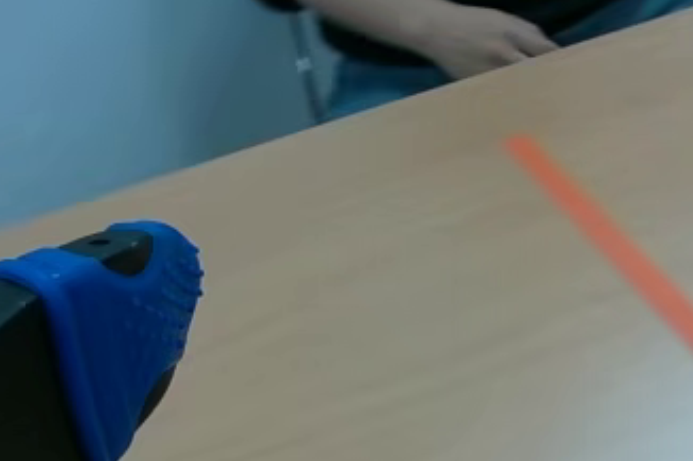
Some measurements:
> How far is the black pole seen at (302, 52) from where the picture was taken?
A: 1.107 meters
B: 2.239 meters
A
